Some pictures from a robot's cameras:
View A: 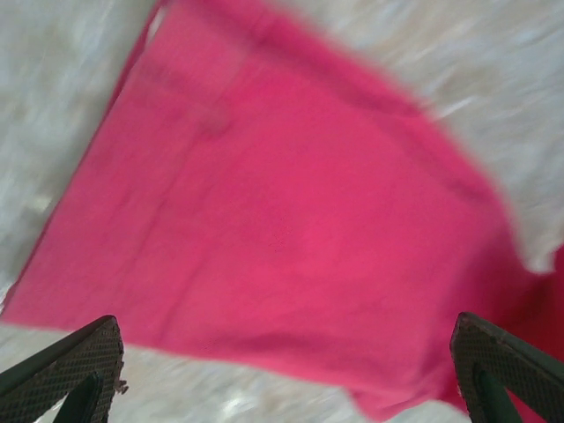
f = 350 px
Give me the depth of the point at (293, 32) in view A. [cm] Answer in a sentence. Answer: Looking through the camera, the point at (293, 32) in view A is about 19 centimeters away.
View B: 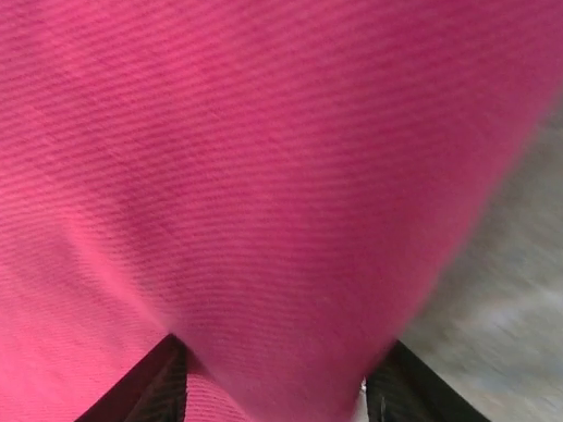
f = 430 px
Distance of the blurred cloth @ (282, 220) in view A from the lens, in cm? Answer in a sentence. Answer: The distance from the camera to the blurred cloth @ (282, 220) in view A is 24 centimeters.
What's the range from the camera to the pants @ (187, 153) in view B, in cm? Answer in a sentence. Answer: Looking through the camera, the pants @ (187, 153) in view B is about 8 centimeters away.
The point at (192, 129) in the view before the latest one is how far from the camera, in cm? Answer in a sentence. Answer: The camera is separated from the point at (192, 129) in the view before the latest one by 18 centimeters.
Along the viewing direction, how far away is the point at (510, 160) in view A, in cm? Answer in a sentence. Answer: Relative to the camera, the point at (510, 160) in view A sits at a depth of 36 centimeters.
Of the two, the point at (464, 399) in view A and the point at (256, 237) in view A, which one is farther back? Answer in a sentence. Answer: Of the point at (464, 399) in view A and the point at (256, 237) in view A, the more distant from the viewpoint is the point at (256, 237) in view A.
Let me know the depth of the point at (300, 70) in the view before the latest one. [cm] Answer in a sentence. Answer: From where the picture was taken, the point at (300, 70) in the view before the latest one is about 19 centimeters away.
